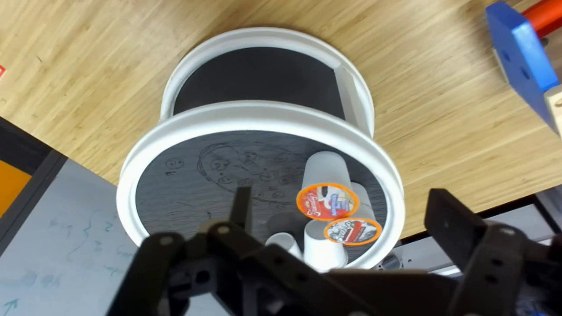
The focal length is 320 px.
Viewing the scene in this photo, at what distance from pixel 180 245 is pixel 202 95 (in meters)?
0.350

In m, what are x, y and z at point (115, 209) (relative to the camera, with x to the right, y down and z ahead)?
(-0.552, 0.166, 1.077)

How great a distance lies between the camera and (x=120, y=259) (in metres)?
0.999

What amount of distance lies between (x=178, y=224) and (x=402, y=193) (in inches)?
9.64

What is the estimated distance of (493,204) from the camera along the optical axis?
0.597m

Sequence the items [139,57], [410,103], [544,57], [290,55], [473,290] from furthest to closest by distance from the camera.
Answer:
[410,103], [139,57], [290,55], [544,57], [473,290]

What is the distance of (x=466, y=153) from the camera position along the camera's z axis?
1.676ft

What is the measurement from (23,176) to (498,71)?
2.233 meters

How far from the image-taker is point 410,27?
0.379 meters

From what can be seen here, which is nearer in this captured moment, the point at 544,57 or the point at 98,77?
the point at 544,57

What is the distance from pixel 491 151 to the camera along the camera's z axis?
1.658 feet

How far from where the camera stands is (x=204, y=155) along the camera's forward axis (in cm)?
28.6

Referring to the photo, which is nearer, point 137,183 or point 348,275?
point 348,275

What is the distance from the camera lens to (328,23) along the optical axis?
379 mm

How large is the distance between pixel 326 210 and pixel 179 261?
6.90 inches

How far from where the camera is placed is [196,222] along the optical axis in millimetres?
364

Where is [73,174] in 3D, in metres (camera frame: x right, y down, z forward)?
(-0.665, 0.048, 1.035)

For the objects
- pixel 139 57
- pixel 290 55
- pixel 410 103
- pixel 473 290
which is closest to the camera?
pixel 473 290

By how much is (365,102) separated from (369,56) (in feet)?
0.192

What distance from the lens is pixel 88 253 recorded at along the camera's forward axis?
37.20 inches

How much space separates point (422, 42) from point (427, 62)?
0.029m

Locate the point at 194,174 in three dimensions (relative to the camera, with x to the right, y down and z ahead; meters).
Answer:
(-0.082, 0.014, 0.306)
